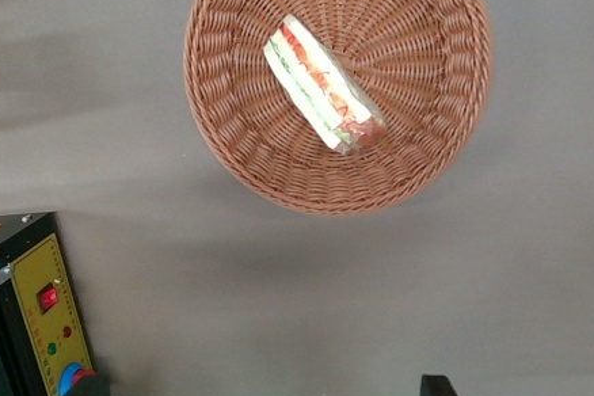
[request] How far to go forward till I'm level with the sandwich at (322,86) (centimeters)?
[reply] About 32.3 centimeters along the axis.
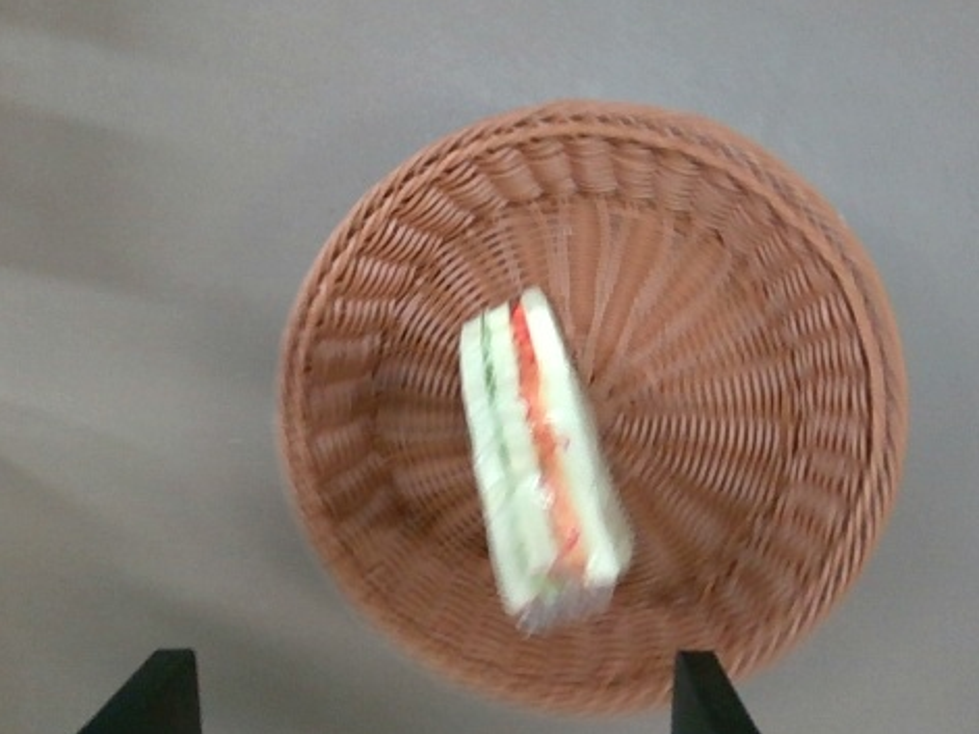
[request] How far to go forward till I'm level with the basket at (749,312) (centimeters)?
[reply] About 24.8 centimeters along the axis.
